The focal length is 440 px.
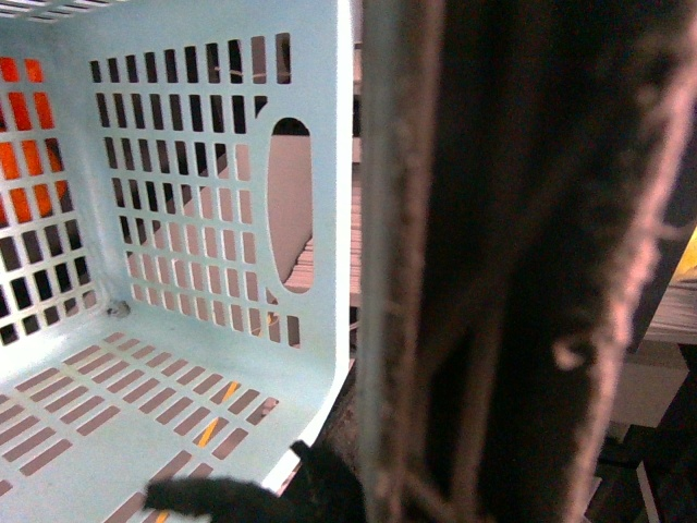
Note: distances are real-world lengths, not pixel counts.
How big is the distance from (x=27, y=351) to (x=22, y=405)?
41 mm

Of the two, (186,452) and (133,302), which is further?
(133,302)

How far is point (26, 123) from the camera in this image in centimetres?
28.4

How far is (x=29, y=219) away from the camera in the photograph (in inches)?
10.64

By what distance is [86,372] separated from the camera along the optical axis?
0.30m

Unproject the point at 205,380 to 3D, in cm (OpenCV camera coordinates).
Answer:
(-9.4, 7.4, 28.4)

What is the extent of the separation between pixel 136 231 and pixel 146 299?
0.05 metres

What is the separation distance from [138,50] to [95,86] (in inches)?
1.45

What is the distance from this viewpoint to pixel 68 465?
0.24 meters

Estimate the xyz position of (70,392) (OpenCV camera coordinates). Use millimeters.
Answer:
(-193, 87, 299)

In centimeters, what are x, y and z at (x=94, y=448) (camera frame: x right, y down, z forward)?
(-15.2, 10.8, 25.7)

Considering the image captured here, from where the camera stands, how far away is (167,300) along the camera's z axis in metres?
0.32

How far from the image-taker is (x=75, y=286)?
0.31 meters

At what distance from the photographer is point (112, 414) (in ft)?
0.99

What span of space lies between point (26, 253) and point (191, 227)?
10.4cm

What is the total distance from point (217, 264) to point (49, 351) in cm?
14.9

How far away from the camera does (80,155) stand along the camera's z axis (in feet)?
0.95

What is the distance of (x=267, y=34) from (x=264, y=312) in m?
0.18

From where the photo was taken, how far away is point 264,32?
0.23m
